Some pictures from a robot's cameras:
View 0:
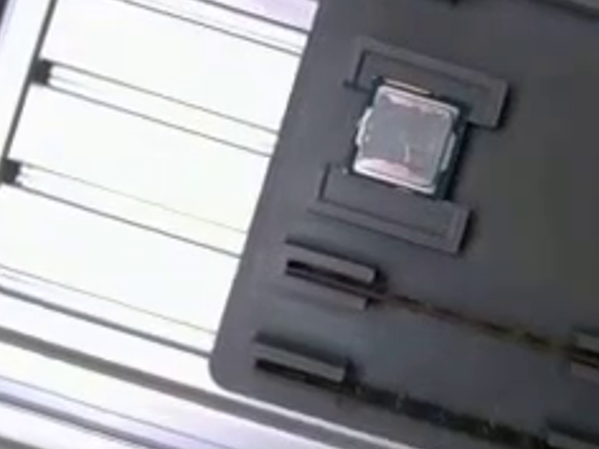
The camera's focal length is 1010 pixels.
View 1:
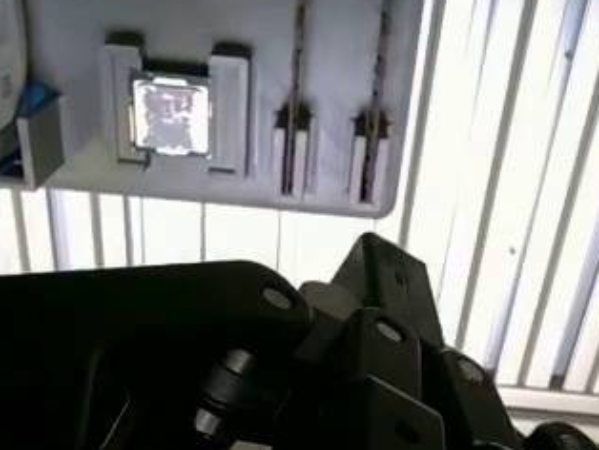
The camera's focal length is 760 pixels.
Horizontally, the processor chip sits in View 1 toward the left.
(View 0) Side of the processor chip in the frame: right.
